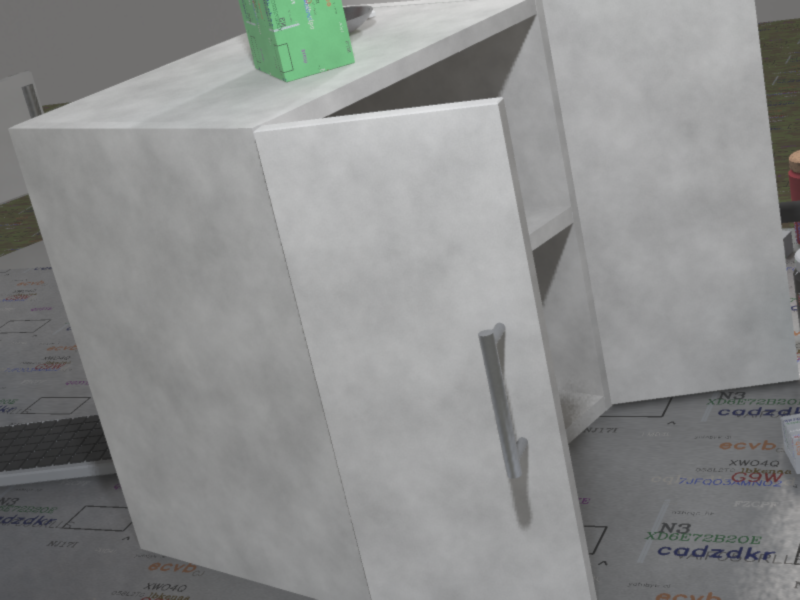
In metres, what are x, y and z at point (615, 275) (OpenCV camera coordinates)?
(0.207, -0.023, 1.372)

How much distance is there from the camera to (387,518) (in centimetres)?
111.4

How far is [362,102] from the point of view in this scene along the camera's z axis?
1455mm

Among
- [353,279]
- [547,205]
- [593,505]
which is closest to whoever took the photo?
[353,279]

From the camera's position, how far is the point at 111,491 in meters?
1.48

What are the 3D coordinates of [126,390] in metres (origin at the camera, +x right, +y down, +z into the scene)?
(-0.241, 0.080, 1.260)

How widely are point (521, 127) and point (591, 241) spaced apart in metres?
0.13

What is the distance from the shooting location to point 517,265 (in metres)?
0.99

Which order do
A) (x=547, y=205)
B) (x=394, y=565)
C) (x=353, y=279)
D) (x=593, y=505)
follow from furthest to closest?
(x=547, y=205) > (x=593, y=505) > (x=394, y=565) > (x=353, y=279)

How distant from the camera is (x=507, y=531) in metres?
1.08

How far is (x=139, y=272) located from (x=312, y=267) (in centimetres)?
20.1

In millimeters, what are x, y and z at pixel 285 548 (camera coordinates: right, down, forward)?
(-97, 210, 1208)

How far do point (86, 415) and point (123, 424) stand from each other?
0.42 m

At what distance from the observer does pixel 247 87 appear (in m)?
1.16

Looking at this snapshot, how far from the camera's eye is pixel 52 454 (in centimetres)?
155.9

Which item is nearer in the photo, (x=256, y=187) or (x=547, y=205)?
(x=256, y=187)

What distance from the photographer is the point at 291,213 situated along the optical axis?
3.381 ft

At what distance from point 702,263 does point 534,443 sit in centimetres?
39.3

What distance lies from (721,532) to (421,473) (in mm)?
270

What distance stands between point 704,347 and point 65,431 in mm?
715

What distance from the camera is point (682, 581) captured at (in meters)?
1.12

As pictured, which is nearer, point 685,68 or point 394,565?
point 394,565
